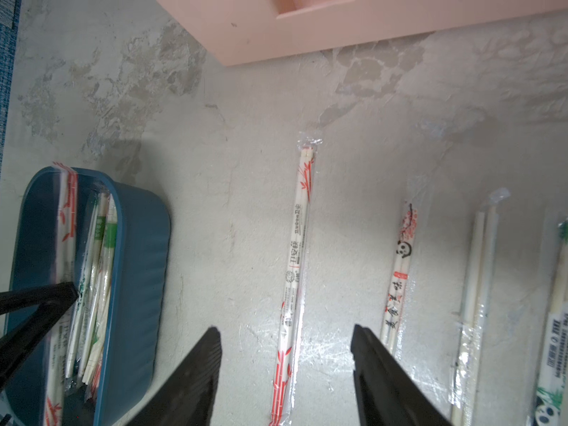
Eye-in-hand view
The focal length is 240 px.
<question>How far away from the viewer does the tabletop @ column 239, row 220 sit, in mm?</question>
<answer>That's 238 mm.</answer>
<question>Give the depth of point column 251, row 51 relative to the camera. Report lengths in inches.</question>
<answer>Somewhere near 8.7 in.</answer>
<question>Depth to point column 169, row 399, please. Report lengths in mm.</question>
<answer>Close to 63 mm.</answer>
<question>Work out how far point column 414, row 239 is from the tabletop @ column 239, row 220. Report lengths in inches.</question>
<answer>It comes to 6.1 in.</answer>
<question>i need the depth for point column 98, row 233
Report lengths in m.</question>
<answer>Close to 0.287 m.</answer>
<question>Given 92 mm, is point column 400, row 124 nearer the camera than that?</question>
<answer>No</answer>
